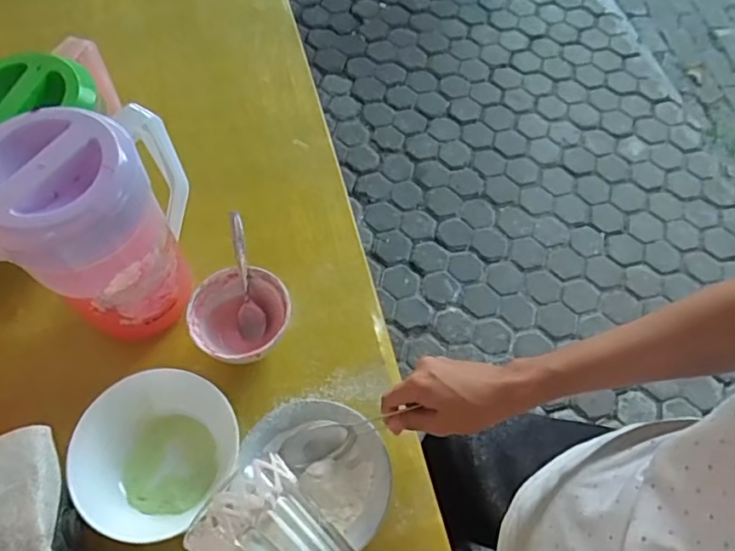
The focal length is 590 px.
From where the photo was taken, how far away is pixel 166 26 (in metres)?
0.815

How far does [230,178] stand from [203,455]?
0.332 metres

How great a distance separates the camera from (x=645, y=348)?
43.3 centimetres

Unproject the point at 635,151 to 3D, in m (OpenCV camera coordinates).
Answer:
(0.780, -0.360, 1.720)

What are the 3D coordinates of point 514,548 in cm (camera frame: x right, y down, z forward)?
(11.6, 21.5, 46.7)

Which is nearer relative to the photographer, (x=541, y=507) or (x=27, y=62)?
(x=541, y=507)

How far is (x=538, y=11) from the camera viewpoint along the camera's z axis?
6.506 feet

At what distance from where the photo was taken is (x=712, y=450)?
11.65 inches

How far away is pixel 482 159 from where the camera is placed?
66.87 inches

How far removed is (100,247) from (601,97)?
1.701m

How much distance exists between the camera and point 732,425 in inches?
11.22

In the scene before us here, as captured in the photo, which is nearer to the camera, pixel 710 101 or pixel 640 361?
pixel 640 361

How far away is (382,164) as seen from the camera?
1.670 m

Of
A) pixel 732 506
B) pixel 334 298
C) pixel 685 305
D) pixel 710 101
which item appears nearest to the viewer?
pixel 732 506

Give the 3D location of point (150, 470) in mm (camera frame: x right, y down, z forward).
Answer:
(-202, 182, 553)

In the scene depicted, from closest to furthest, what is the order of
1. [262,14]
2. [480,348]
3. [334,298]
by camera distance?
[334,298], [262,14], [480,348]

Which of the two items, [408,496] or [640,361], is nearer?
[640,361]

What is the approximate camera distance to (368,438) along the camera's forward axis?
0.553m

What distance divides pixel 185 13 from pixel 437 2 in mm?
1354

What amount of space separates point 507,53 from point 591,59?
0.854 ft

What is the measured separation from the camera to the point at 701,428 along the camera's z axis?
311mm

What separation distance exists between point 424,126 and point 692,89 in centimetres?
104.9

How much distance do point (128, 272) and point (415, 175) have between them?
1229 mm
